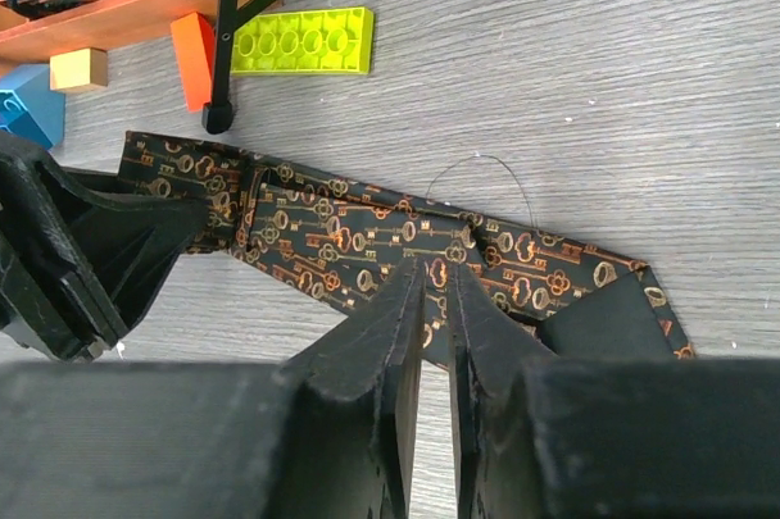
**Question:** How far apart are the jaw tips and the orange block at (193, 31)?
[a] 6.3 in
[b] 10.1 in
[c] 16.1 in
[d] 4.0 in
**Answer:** b

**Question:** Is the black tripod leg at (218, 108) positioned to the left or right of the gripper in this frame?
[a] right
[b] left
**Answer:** b

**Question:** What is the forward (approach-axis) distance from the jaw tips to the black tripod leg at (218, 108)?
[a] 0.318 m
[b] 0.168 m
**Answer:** b

